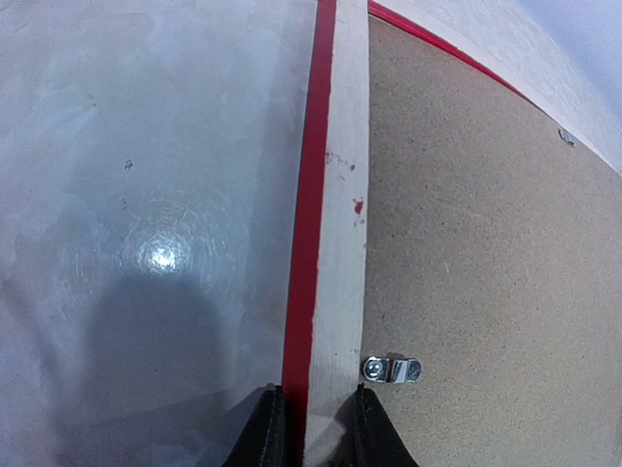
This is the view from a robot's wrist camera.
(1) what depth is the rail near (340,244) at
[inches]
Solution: 3.8 in
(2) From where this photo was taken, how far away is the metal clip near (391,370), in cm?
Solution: 10.6 cm
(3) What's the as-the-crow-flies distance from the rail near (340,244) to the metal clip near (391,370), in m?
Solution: 0.047 m
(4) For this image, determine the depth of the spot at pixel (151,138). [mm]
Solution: 95 mm
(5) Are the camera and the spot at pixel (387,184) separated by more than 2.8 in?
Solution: yes
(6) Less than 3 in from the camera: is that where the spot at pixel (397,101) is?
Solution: no
